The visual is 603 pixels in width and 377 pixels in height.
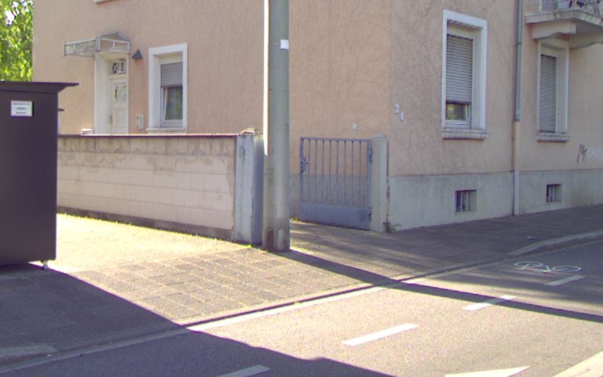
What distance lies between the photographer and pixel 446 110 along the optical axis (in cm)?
1397

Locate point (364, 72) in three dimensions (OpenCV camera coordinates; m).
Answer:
(1.04, -1.95, 12.96)

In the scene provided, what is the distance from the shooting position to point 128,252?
878 cm

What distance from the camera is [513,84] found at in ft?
52.8

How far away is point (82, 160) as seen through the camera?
494 inches

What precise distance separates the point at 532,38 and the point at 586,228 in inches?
184

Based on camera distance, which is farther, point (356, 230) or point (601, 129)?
point (601, 129)

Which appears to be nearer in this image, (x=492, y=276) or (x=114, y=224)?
(x=492, y=276)

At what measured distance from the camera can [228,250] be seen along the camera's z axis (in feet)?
30.4

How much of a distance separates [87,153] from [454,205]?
6820 mm

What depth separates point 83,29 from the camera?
18081 millimetres

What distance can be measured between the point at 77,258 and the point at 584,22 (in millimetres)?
13629

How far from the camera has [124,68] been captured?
17.5 metres

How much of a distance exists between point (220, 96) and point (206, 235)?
543cm

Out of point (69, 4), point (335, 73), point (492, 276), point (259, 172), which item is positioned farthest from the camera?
point (69, 4)

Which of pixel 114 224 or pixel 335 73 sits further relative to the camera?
pixel 335 73

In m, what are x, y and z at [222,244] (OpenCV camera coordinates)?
(-1.05, 0.72, 9.58)

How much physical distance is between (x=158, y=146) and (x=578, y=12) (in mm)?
9805

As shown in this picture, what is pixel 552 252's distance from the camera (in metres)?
11.6

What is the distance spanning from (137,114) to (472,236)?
26.8 ft

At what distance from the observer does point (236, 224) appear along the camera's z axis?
401 inches

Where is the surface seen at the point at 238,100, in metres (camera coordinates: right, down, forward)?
(-1.30, -1.72, 14.80)

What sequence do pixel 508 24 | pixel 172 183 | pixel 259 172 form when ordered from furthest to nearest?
pixel 508 24 → pixel 172 183 → pixel 259 172
